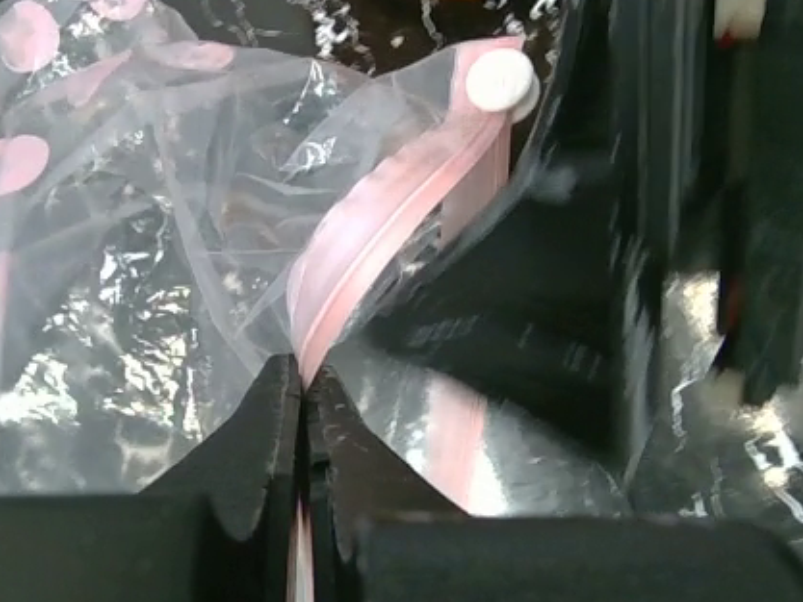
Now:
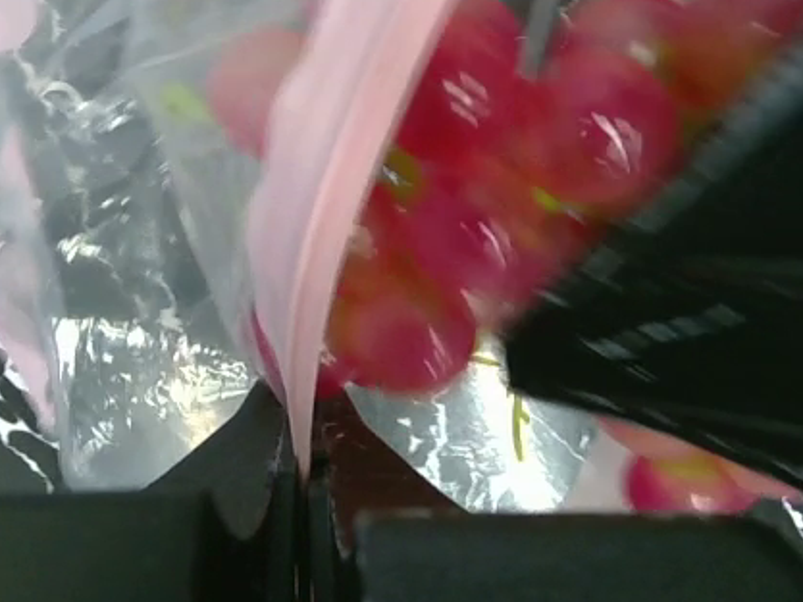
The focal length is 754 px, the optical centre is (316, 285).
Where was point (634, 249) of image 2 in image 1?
moved
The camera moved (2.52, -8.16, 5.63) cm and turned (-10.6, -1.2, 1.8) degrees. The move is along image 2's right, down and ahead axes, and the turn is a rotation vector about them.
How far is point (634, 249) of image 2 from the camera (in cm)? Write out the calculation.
In image 1: it moved, so can't triangulate
Depth ≈ 9.8 cm
